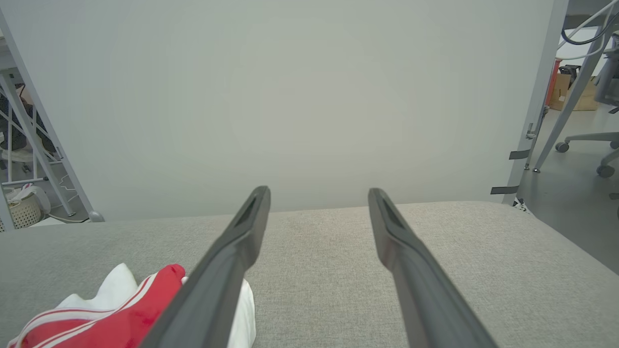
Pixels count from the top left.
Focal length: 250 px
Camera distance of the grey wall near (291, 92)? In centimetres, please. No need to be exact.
51 centimetres.

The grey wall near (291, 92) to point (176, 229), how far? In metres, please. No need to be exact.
0.33 metres.

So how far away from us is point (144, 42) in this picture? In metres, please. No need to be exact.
0.50 metres.

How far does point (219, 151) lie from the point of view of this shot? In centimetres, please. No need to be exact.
58 centimetres.

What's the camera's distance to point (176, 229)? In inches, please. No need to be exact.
15 inches.

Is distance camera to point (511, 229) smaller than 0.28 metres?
No.

